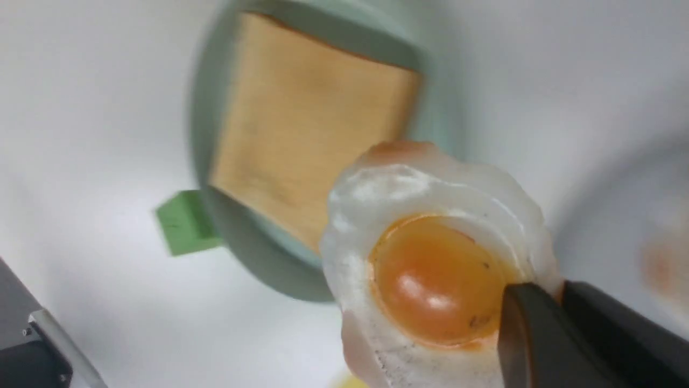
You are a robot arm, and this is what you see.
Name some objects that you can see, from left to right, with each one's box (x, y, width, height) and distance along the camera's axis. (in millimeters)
- green block: [156, 190, 65, 66]; 316 mm
- light green plate: [190, 0, 273, 301]; 248 mm
- bread slice: [210, 13, 211, 239]; 273 mm
- yellow object: [369, 216, 148, 131]; 115 mm

